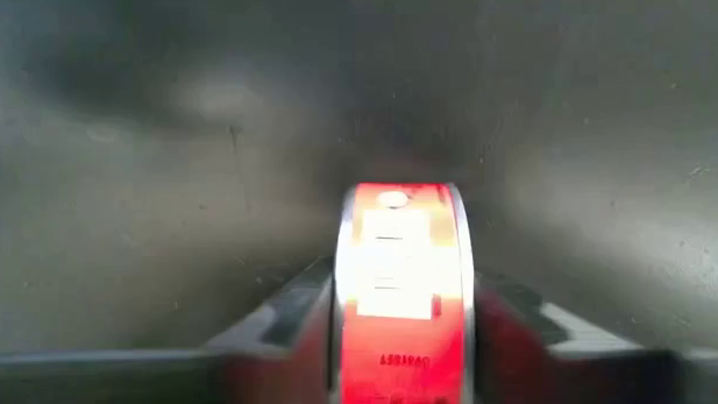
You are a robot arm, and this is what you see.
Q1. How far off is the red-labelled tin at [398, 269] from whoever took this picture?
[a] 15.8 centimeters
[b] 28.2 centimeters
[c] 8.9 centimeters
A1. c

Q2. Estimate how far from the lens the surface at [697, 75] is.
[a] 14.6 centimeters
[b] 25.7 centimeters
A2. a

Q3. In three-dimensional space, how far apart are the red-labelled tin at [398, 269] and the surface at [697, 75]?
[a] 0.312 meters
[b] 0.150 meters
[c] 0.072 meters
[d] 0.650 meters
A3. b

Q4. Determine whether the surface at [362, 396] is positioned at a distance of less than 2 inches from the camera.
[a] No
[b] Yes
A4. a

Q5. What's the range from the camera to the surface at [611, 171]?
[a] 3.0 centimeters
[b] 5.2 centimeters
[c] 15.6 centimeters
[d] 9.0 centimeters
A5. c

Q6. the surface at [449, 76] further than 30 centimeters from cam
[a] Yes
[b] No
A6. b

